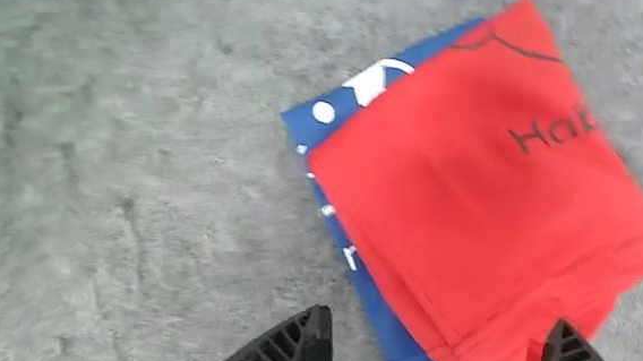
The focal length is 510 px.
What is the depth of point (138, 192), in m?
0.274
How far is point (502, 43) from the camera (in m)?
0.251
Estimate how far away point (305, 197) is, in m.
0.289
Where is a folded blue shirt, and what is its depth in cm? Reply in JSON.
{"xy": [412, 355], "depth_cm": 27.9}
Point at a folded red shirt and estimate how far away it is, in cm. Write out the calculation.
Location: (496, 205)
Edge pixels: (377, 282), (603, 136)
Span in the image = sqrt((603 - 377)**2 + (282 - 136)**2) = 269 px
Actual span ~ 13.5 cm
Distance from the camera = focal length * actual span / span in the image = 510 * 13.5 / 269 = 25.6 cm
